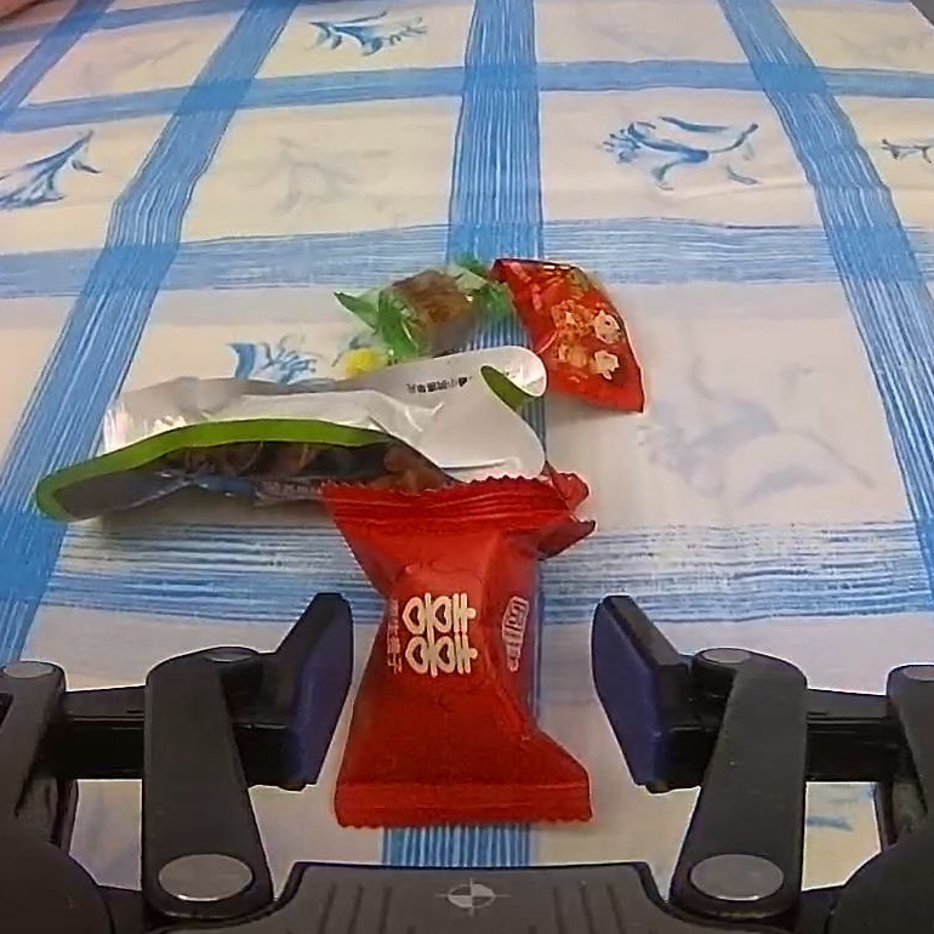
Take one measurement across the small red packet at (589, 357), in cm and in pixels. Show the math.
Real size ≈ 4.5 cm
Edges: (539, 261), (617, 411)
Size in the image = √((617 - 539)² + (411 - 261)²) = 169 px
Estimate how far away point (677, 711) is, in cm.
9.4
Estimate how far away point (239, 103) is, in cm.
34.5
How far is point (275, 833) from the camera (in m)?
0.15
